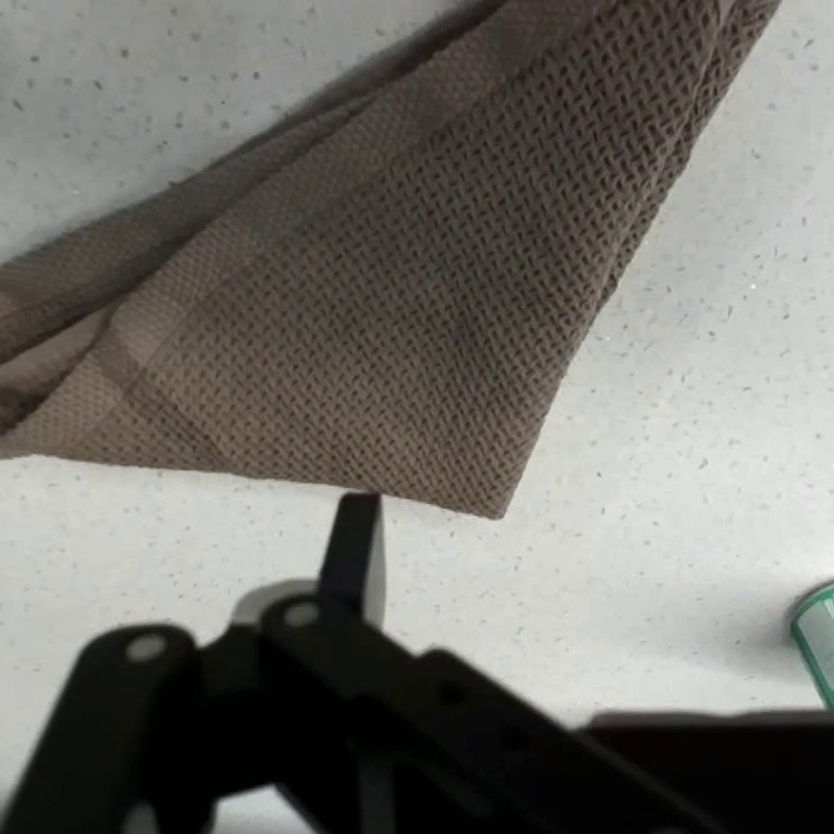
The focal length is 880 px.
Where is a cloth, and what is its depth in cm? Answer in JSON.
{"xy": [400, 300], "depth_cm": 31.4}
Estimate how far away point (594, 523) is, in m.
0.405
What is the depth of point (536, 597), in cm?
43.5
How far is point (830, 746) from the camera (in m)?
0.089
